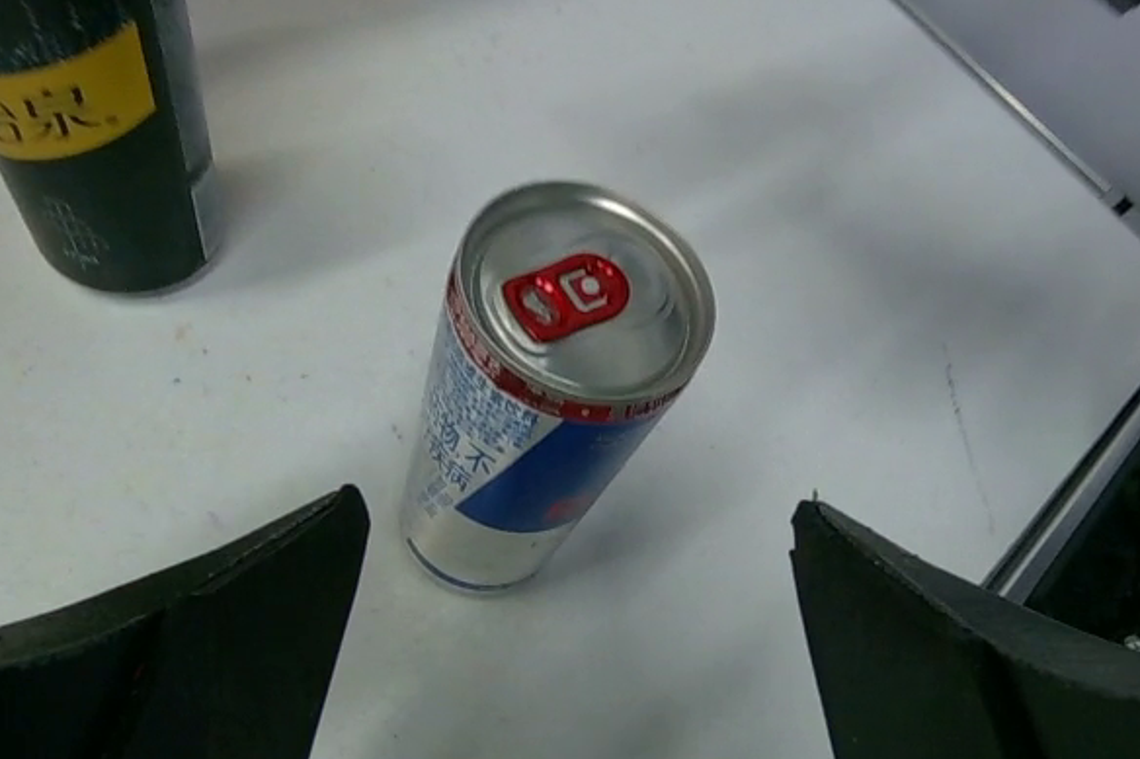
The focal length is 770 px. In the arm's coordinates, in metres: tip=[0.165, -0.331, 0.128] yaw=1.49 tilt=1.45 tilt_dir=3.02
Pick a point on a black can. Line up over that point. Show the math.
Black can: pixel (94, 116)
Going straight down, the gripper lands at: (467, 654)
Gap right in the image ≈ -0.122 m
Gap up in the image ≈ 0.099 m
Image right, in the arm's axes = (cos(yaw), sin(yaw)) = (cos(1.49), sin(1.49)) = (0.081, 0.997)
Image up, in the arm's axes = (-sin(yaw), cos(yaw)) = (-0.997, 0.081)
Move = gap right * image right + gap up * image up = -0.122 * (0.081, 0.997) + 0.099 * (-0.997, 0.081) = (-0.109, -0.114) m
New position = tip + move = (0.165, -0.331) + (-0.109, -0.114) = (0.056, -0.445) m
Distance to move = sqrt((-0.109)^2 + (-0.114)^2) = 0.158 m
Lined up already (within 0.02 m)? 0.158 >= 0.02, so no
